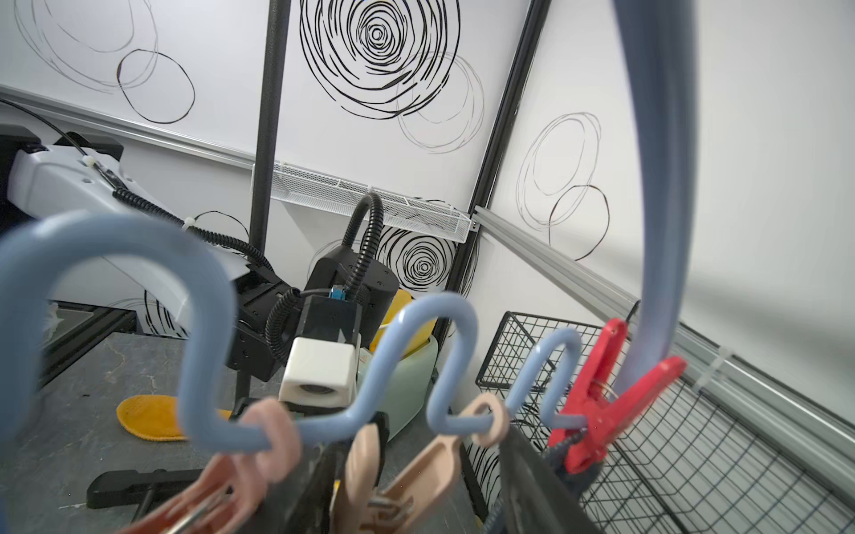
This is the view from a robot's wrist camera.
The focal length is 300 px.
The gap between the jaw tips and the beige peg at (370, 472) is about 0.8in.
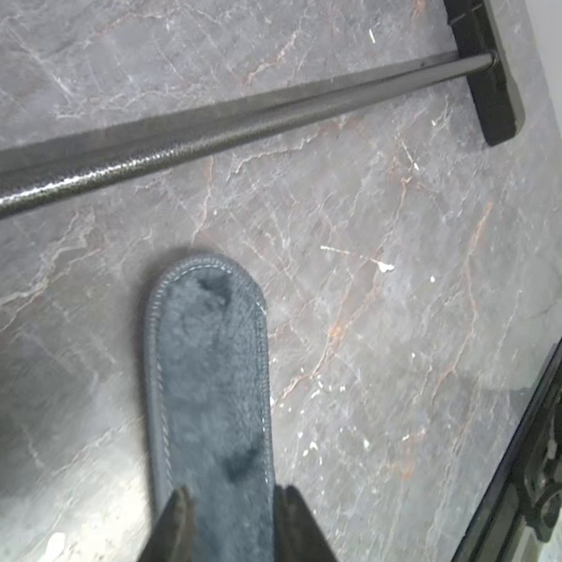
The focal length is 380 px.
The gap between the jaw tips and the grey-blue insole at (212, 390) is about 2.9in.
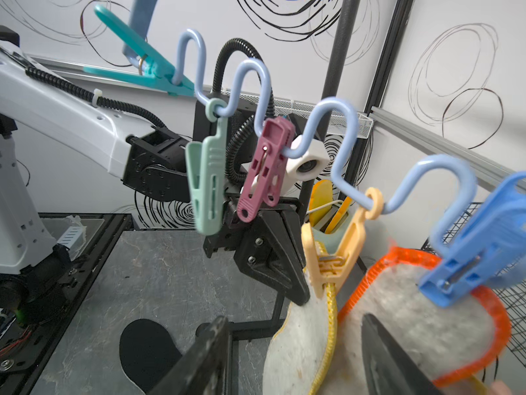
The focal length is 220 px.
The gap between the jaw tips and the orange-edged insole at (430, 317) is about 2.3in.
